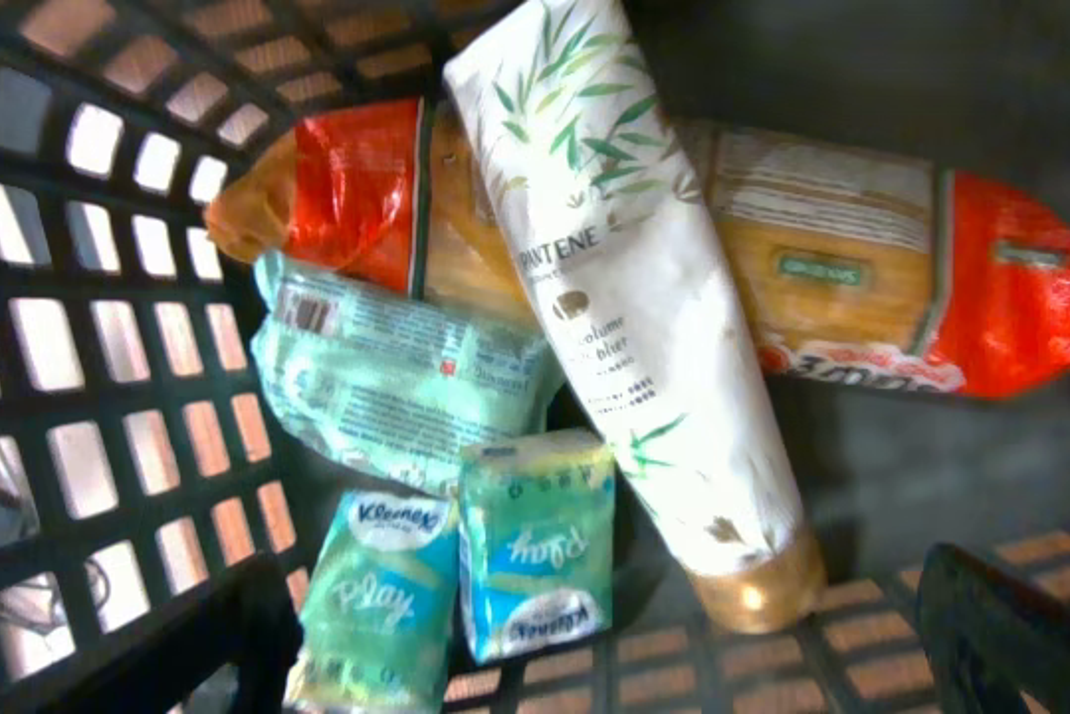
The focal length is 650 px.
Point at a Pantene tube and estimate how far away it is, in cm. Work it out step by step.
Position in the image: (627, 278)
Edges: (557, 354), (733, 281)
Size in pixels = √((733 − 557)² + (354 − 281)²) = 191 px
Physical size ≈ 6.0 cm
Distance = focal length × physical size / size in pixels = 650 × 6.0 / 191 = 20.4 cm
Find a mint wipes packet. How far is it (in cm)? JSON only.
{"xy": [387, 387], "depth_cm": 23.1}
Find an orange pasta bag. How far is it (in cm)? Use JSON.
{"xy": [904, 258], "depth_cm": 21.0}
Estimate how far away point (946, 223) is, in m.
0.21
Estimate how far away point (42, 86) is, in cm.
17.2
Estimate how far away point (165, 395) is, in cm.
20.7
